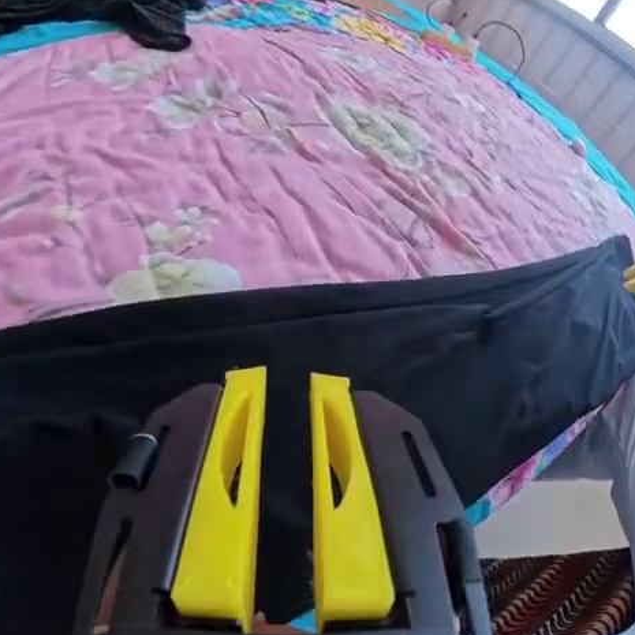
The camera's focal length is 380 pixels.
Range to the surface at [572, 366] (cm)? Approximately 44.7 cm
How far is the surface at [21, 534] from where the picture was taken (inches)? Approximately 6.9 in
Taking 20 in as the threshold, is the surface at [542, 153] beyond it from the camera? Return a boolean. True
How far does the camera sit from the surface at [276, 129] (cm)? Approximately 53.2 cm
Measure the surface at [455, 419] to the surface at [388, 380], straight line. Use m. Approximately 0.075 m
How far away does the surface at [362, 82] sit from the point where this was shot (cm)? Approximately 71.3 cm
